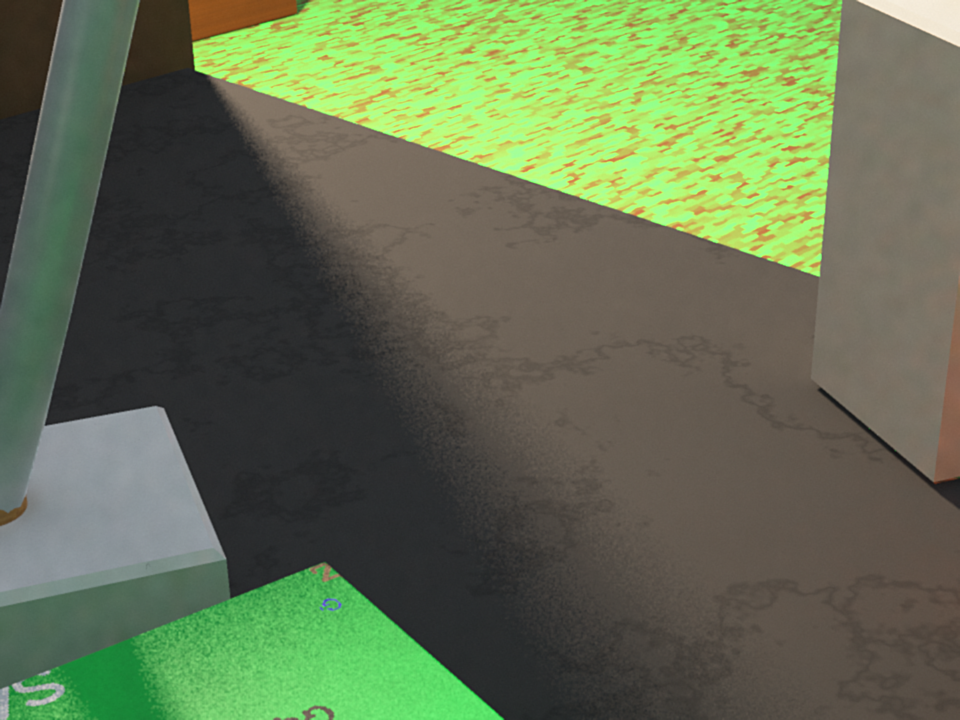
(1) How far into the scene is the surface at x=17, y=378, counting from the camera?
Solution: 321 mm
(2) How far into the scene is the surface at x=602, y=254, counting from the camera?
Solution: 527 mm
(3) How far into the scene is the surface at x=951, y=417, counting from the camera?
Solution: 391 mm
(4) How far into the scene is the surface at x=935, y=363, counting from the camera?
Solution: 388 mm
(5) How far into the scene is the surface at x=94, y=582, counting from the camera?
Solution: 324 mm
